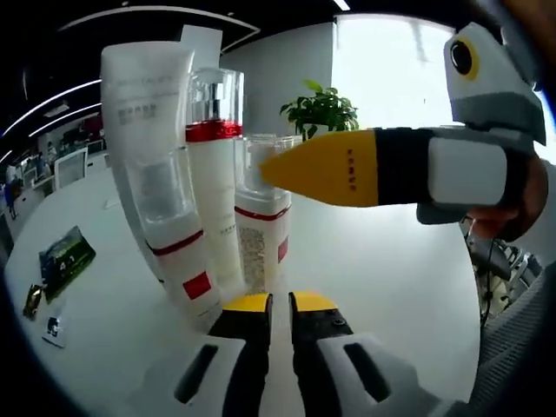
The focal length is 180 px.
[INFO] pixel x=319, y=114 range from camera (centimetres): 73.6
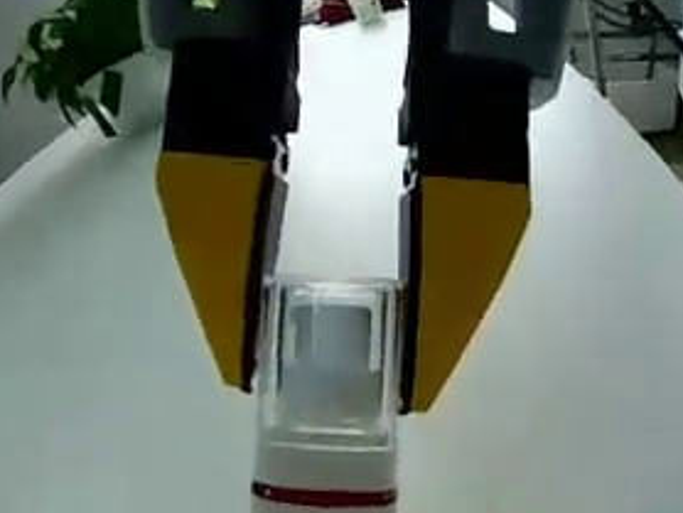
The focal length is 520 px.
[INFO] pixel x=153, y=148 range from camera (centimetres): 65.9
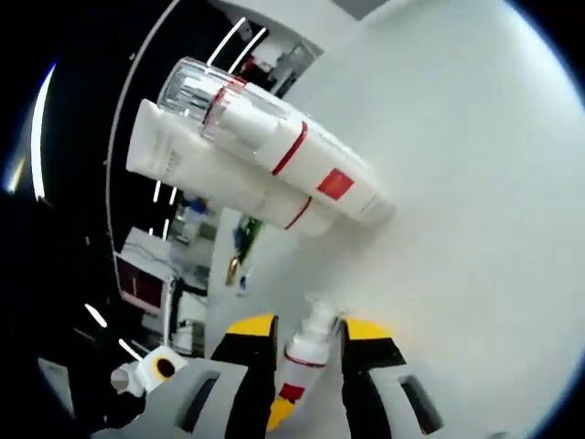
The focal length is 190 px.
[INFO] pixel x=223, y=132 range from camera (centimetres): 7.9
